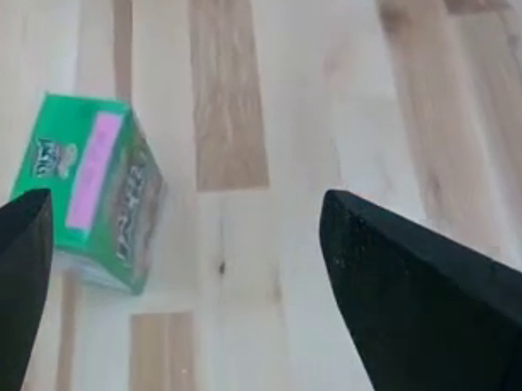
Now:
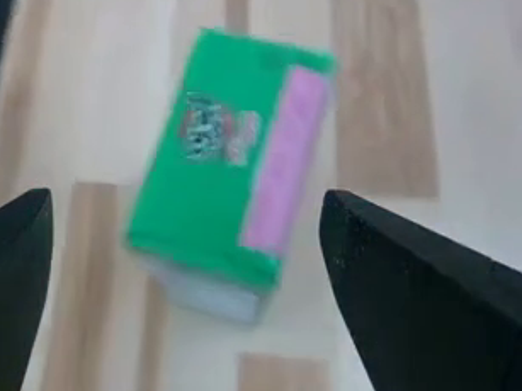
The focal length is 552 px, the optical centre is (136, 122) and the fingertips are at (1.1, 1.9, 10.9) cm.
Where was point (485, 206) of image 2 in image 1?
[302, 189]
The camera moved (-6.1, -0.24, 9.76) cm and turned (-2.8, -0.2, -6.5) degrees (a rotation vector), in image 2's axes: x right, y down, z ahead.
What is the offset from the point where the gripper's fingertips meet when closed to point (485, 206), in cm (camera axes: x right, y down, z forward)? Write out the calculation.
In image 1: (302, 189)
Lens distortion: small
With the camera's turn undone = (302, 189) rotated by (2.8, 0.2, 6.5) degrees = (296, 180)
Disparity in x = 296 − 485 = -189 px
Pixels from centre = 296 − 136 = 160 px
Depth = (focal length × move right − pixels from centre × move ahead) ÷ disparity = (552 × (-6.1) − 160 × 9.76) ÷ (-189) = (-3367.2 − 1561.6) ÷ (-189) = -4928.8 ÷ (-189) = 26.1 cm
Right of the camera ≈ 16.7 cm
Down from the camera ≈ 4.0 cm
Offset = (right, down, depth) − fingertips = (16.7, 4.0, 26.1) − (1.1, 1.9, 10.9) = (15.6, 2.1, 15.2) cm
Between the fingers? no
